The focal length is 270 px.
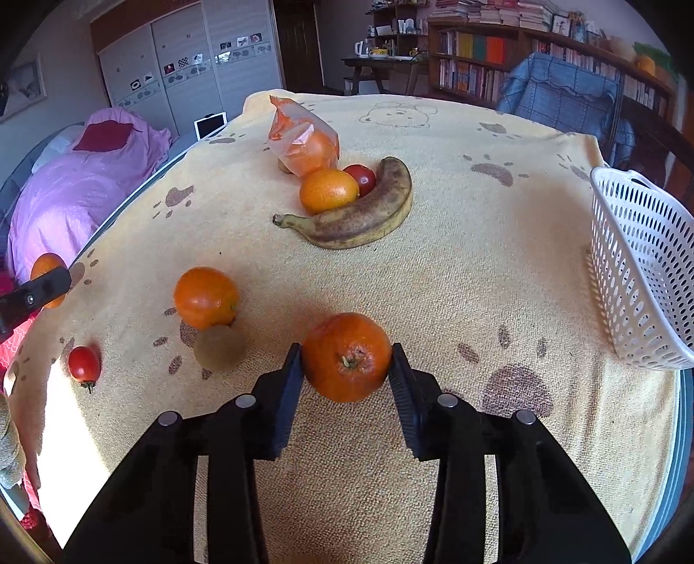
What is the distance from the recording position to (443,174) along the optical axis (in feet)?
0.742

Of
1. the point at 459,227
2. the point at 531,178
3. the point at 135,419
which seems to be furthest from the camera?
the point at 531,178

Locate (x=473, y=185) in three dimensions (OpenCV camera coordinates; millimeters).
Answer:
(118, -91, 213)

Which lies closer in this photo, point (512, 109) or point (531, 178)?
point (531, 178)

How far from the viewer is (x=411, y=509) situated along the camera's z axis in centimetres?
8.5

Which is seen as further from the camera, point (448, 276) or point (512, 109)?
point (512, 109)

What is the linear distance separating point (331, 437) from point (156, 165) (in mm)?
1967

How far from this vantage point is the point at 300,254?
18.4 cm

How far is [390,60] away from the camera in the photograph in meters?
1.418

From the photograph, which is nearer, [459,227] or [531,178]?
[459,227]

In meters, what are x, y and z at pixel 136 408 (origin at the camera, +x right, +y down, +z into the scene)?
(-0.131, 0.079, 0.117)

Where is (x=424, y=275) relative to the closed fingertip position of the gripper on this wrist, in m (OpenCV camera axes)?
(0.050, -0.042, 0.034)

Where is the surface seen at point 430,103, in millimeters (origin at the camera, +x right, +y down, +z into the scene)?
(142, -300, 352)

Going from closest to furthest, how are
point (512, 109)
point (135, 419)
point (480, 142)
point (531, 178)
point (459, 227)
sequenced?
point (135, 419) → point (459, 227) → point (531, 178) → point (480, 142) → point (512, 109)

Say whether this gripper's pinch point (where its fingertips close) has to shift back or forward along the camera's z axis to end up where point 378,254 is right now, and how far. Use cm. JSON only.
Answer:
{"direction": "forward", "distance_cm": 4.9}

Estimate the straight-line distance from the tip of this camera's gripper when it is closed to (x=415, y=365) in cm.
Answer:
3.6

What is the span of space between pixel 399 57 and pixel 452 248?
2.065 m

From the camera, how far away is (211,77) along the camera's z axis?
231.9 cm

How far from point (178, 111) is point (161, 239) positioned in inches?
147.99

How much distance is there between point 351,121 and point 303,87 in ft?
16.051

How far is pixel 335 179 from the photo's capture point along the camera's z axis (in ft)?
0.600

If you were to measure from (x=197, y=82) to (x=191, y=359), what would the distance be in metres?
3.842

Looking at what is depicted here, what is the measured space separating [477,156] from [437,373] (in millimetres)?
243

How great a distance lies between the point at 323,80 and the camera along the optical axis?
4.026 metres

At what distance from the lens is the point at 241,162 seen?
0.281 m

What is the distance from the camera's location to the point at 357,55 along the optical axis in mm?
1779

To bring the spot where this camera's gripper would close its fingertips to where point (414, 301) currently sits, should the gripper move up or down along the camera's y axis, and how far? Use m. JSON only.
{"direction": "up", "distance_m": 0.026}
